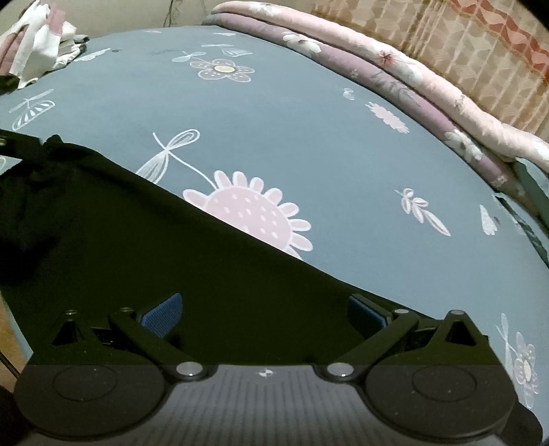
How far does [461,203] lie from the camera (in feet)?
1.495

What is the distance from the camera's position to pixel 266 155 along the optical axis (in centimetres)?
34.6

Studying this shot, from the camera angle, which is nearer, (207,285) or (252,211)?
(207,285)

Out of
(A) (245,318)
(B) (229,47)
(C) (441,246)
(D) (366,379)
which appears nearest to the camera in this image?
(D) (366,379)

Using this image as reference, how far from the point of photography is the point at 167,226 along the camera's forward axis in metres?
0.225

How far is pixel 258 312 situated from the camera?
0.204 m

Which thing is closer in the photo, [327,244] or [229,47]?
[327,244]

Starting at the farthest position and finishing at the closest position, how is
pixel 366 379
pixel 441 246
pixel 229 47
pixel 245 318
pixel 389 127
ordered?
pixel 229 47
pixel 389 127
pixel 441 246
pixel 245 318
pixel 366 379

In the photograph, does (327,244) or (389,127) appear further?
(389,127)

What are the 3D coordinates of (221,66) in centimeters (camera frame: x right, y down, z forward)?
(-11.5, -43.5, 54.5)

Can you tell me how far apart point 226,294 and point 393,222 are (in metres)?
0.260

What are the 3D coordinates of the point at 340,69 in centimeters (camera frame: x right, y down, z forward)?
(29.3, -65.3, 81.5)

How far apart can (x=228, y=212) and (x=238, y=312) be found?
4.41 inches

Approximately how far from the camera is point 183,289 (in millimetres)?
199

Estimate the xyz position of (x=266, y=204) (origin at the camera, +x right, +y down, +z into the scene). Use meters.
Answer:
(0.000, -0.035, 0.290)

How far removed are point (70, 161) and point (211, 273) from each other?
21.8 centimetres

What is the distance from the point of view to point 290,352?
19.0 centimetres

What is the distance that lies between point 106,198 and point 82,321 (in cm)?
19.2

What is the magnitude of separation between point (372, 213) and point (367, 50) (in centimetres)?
83.8

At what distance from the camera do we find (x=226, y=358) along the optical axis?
17.7cm

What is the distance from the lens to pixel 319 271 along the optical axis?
0.238m

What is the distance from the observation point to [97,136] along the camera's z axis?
0.948 ft

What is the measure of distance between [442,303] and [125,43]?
110.8cm
